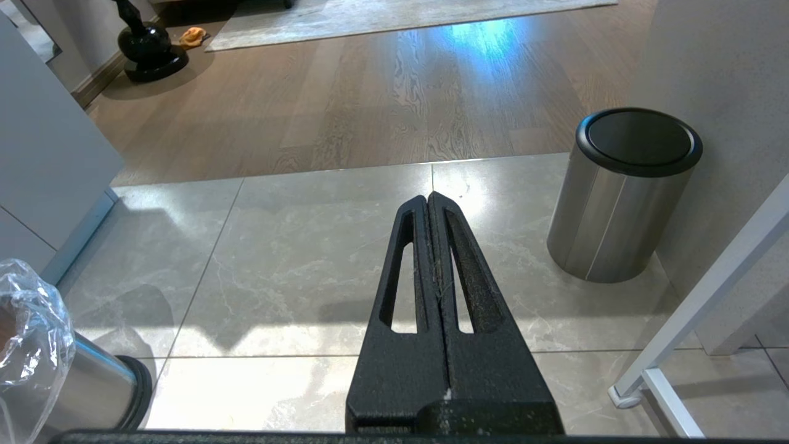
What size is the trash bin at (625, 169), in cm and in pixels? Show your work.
True size ≈ 35.6 cm
Endpoints: (573, 275), (654, 111)
Apparent size = √((654 - 573)² + (275 - 111)²) = 183 px
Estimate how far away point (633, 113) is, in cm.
74.2
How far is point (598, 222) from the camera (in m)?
0.743
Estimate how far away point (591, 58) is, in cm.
144.2
